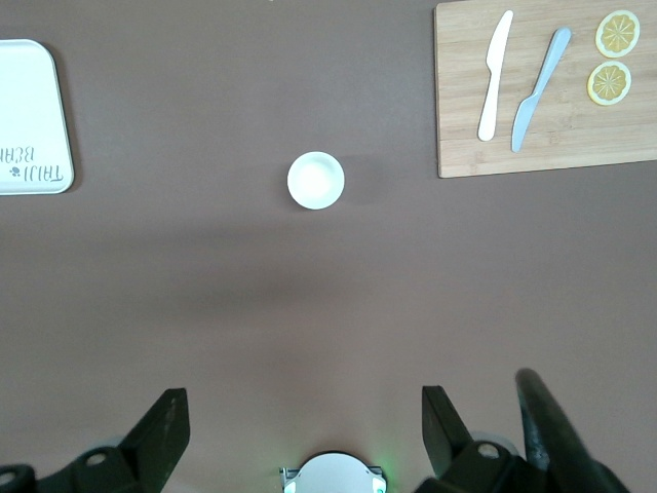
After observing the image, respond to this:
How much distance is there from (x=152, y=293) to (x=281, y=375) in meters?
0.259

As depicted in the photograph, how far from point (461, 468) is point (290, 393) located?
642mm

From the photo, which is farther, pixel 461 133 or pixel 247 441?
pixel 247 441

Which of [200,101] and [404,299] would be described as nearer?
[200,101]

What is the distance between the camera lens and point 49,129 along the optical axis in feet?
1.966

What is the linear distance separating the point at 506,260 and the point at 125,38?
66.8 cm

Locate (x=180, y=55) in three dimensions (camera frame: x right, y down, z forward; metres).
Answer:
(-0.220, -0.281, 0.576)

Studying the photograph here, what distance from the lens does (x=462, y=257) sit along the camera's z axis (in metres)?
0.637

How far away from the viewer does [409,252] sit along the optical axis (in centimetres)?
63.7

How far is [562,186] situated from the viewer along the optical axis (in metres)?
0.607

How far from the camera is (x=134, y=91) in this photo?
0.588m

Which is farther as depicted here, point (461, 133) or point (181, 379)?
point (181, 379)

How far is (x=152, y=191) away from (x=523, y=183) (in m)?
0.576

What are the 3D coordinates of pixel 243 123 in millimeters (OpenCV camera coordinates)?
(-131, -187, 597)

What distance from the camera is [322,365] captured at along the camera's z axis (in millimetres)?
684

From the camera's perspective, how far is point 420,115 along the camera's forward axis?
0.589 m

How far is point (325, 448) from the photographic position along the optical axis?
2.370 feet
